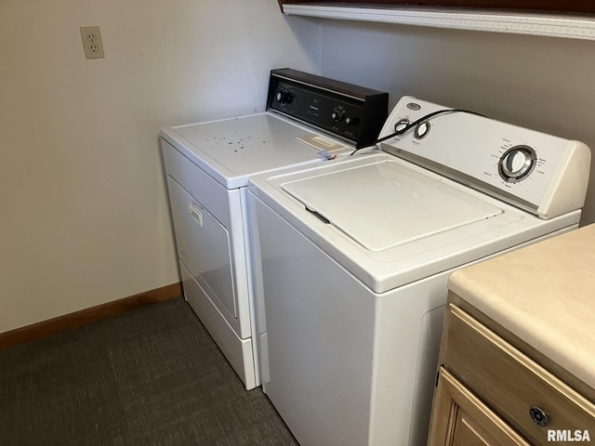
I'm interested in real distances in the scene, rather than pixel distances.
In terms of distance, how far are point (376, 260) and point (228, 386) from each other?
1.12 metres

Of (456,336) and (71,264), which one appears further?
(71,264)

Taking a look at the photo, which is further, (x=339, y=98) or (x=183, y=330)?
(x=183, y=330)

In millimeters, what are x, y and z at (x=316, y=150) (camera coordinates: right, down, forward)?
(67, -252, 1687)

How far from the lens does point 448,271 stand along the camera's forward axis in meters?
1.03

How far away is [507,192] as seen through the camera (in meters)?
1.22

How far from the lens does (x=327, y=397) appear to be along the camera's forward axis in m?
1.28

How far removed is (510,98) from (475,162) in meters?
0.33

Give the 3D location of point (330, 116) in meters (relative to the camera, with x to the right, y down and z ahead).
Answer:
(0.13, -0.41, 1.84)

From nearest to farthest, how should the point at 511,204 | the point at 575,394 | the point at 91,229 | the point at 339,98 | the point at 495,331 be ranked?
the point at 575,394, the point at 495,331, the point at 511,204, the point at 339,98, the point at 91,229

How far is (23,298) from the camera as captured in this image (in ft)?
6.84

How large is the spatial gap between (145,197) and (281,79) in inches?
31.8

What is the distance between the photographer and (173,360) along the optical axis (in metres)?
2.01

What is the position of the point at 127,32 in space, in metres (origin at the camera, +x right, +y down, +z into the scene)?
(-0.67, -0.75, 1.90)

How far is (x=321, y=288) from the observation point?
45.7 inches

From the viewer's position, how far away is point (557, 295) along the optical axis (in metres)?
0.81

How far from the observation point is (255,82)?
7.25 feet

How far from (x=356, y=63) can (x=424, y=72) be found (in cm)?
42

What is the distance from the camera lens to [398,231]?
43.4 inches

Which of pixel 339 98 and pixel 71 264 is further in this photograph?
pixel 71 264

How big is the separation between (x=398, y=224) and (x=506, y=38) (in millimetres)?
741

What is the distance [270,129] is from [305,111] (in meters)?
0.17

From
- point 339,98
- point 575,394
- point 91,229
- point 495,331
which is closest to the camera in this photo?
point 575,394
